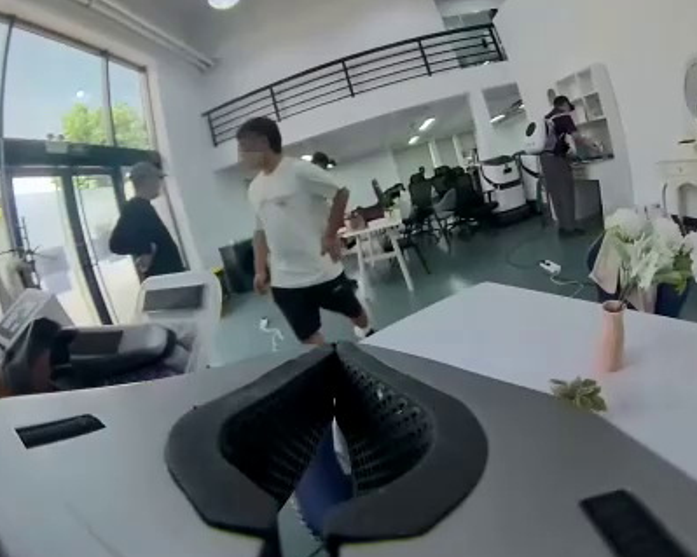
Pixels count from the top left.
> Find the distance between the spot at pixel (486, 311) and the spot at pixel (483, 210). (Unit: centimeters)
Close to 342.9 cm.
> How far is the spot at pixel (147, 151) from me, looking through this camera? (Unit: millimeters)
Its depth is about 3214 mm.
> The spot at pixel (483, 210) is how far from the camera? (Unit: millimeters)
3590 mm or so.
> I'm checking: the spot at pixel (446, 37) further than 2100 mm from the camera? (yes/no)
yes
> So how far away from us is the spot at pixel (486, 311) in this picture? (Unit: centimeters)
Estimated at 74.5 cm.
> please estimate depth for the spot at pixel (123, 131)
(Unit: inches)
Approximately 111.4 in.
